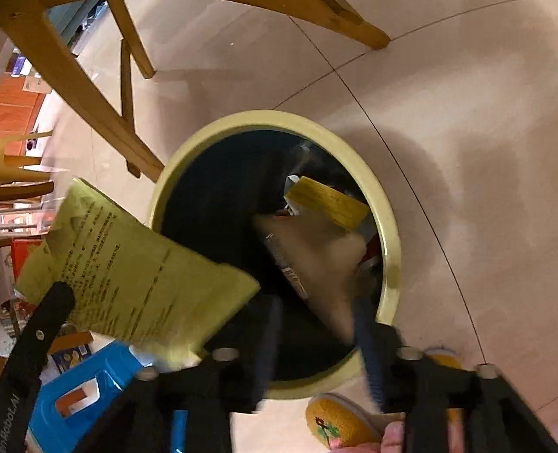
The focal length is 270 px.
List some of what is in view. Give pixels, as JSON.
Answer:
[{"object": "pale wrapper", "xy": [326, 254]}, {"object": "bin", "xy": [391, 220]}]

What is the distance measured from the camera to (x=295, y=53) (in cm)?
50.2

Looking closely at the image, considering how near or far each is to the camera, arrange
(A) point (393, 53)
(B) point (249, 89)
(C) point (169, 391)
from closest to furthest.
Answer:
(C) point (169, 391), (A) point (393, 53), (B) point (249, 89)

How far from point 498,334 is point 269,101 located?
684 millimetres

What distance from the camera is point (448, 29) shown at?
35.1 centimetres

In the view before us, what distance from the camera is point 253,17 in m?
0.537

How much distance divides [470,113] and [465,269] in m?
0.293

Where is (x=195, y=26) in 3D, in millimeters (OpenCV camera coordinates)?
(-276, -603, 608)

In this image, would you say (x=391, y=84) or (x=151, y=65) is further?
(x=151, y=65)

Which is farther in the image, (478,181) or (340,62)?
(340,62)

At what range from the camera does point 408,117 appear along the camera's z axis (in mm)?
415

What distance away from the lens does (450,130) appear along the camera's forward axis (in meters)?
0.383

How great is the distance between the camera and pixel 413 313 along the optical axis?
426mm

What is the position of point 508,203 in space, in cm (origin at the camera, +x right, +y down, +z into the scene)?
(40.8, -4.9, 34.4)

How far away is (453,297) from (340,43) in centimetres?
56.0

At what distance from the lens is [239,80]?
0.561 metres

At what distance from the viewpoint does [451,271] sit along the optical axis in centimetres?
40.0

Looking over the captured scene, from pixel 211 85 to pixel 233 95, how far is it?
0.270 ft
